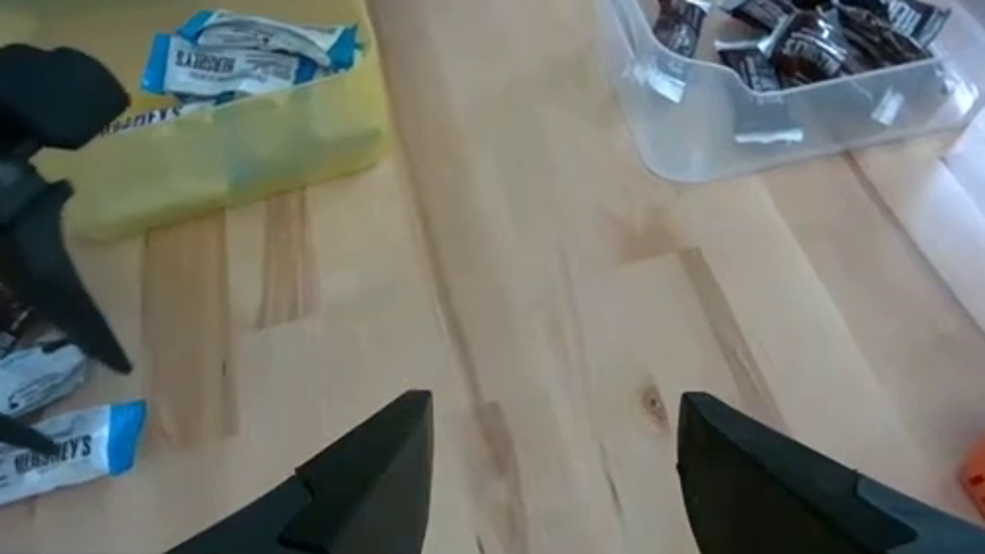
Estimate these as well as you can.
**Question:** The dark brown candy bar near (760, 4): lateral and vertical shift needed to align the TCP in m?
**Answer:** 0.127m right, 0.094m up

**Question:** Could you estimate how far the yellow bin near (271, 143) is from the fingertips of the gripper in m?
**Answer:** 0.249m

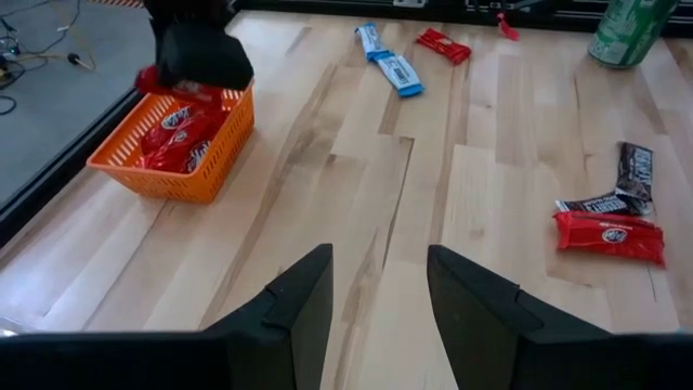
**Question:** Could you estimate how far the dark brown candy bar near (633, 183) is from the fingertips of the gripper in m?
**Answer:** 0.340m

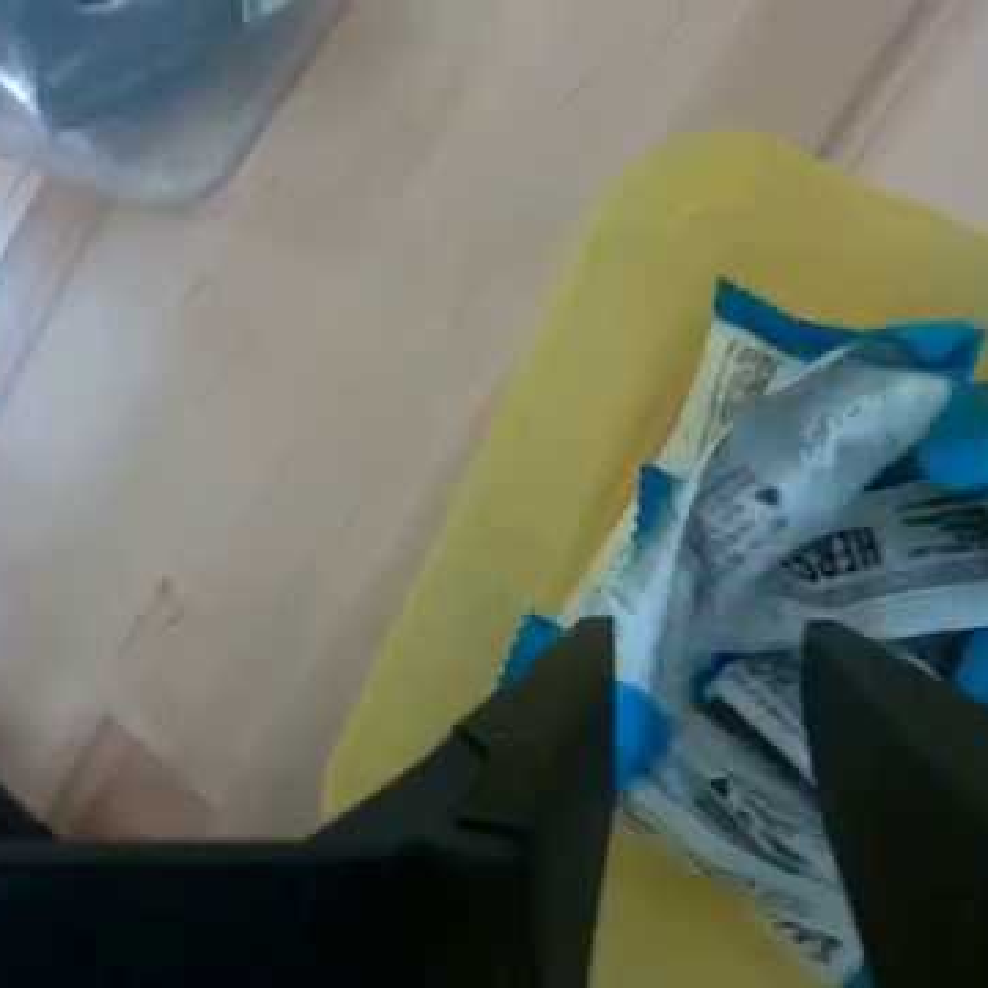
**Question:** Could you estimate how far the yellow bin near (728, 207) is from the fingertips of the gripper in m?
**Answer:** 0.117m

